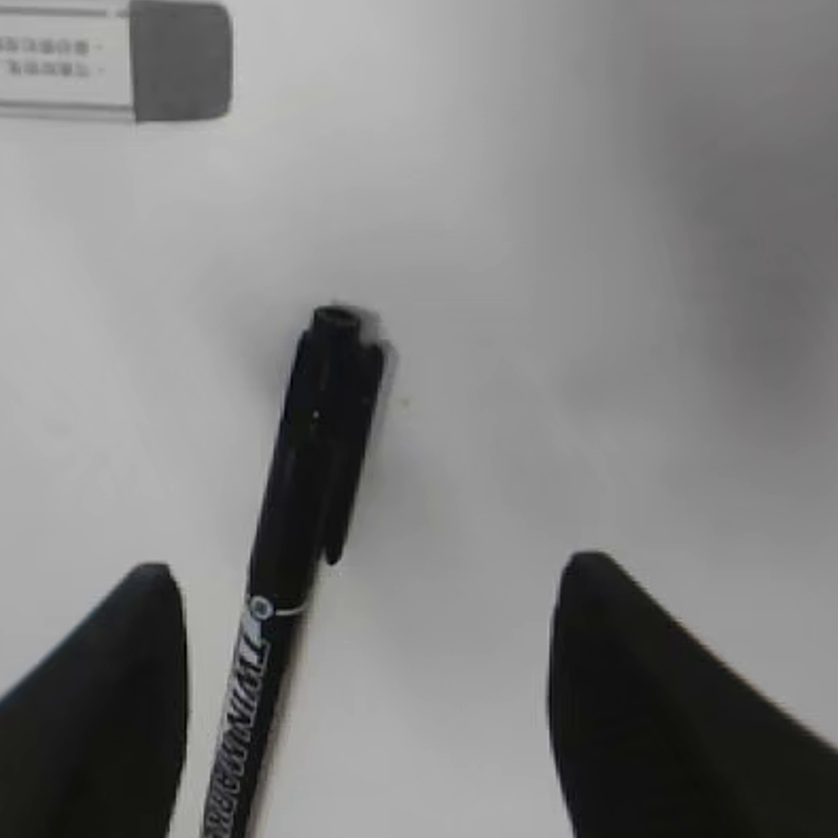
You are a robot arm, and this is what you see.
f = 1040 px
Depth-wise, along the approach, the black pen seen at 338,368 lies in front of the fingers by 1.6 inches.
